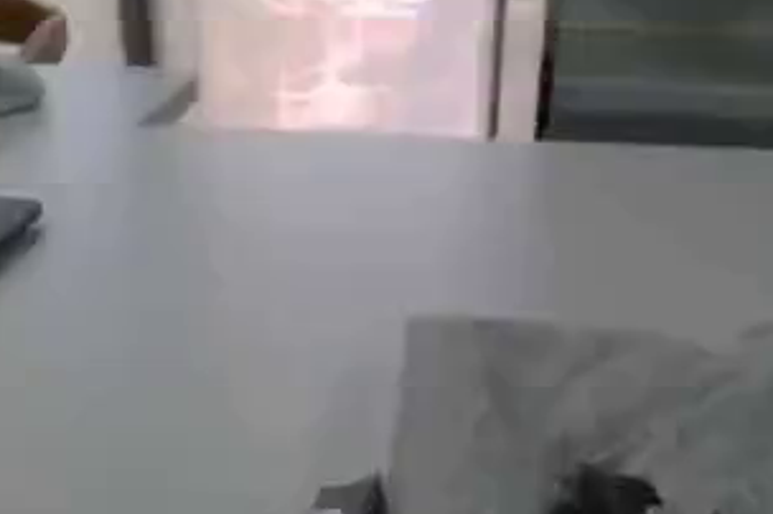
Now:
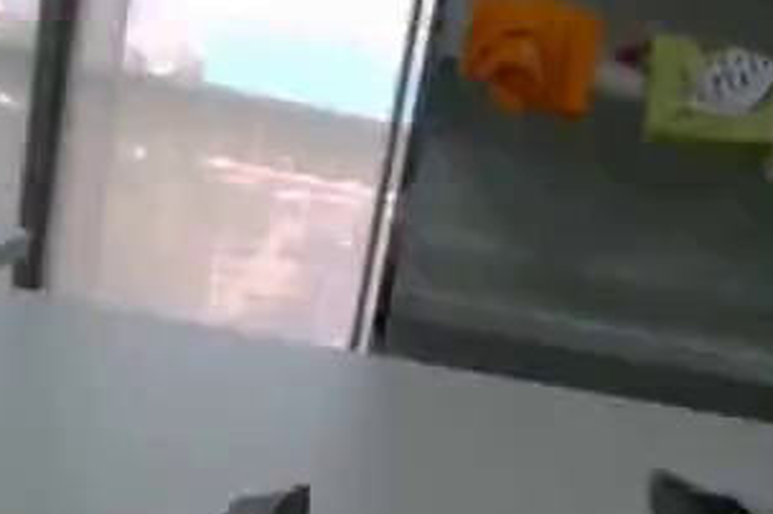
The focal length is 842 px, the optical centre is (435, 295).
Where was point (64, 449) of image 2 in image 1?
[389, 275]
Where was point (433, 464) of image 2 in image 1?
[741, 245]
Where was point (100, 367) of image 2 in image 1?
[360, 192]
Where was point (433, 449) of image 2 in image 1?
[730, 229]
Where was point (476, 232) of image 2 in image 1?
[605, 10]
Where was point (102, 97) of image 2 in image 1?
out of view
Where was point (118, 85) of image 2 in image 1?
out of view
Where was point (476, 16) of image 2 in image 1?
out of view
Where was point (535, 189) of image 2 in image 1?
out of view
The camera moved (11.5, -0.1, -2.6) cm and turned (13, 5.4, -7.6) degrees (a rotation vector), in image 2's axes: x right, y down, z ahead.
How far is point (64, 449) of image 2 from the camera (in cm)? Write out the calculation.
Same point in image 1: (389, 275)
Lens distortion: small
Without the rotation = (389, 275) rotated by (-13, -5.4, 7.6) degrees = (297, 457)
Shift in x = 297 − 64 = 233 px
Pixels from centre = 297 − 435 = -138 px
Depth = (focal length × move right − pixels from centre × move ahead) / shift = (842 × 11.5 − (-138) × (-2.6)) / 233 = (9683 − 358.8) / 233 = 9324.2 / 233 = 40.0 cm
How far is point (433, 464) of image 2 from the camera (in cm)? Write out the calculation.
Same point in image 1: (741, 245)
Lens distortion: small
Without the rotation = (741, 245) rotated by (-13, -5.4, 7.6) degrees = (649, 471)
Shift in x = 649 − 433 = 216 px
Pixels from centre = 649 − 435 = 214 px
Depth = (focal length × move right − pixels from centre × move ahead) / shift = (842 × 11.5 − 214 × (-2.6)) / 216 = (9683 − (-556.4)) / 216 = 10239.4 / 216 = 47.4 cm
